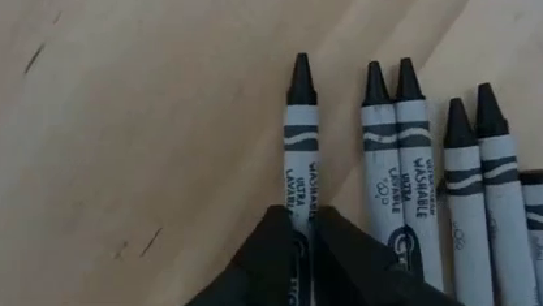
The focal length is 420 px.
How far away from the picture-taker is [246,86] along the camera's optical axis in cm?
10.1

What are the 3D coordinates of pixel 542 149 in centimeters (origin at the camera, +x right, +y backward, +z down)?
(6.7, -10.4, -0.1)

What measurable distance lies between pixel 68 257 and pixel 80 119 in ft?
0.110

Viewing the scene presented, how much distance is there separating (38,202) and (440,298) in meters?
0.090

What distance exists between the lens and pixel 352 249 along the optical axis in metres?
0.080

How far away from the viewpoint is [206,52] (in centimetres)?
10.1

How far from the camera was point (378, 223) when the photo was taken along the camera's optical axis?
0.100 metres

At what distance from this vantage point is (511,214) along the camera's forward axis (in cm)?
9.8

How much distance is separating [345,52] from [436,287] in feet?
0.195

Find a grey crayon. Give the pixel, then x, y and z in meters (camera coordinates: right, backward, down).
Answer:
(298, 139), at (0.006, -0.098, -0.003)

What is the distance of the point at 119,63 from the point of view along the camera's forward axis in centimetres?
10.0

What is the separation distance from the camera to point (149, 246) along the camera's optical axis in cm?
10.2

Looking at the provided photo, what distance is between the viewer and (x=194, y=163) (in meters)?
0.102

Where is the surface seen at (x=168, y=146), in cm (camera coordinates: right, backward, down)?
(-2.5, -10.1, -0.2)

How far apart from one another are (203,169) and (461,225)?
0.205ft
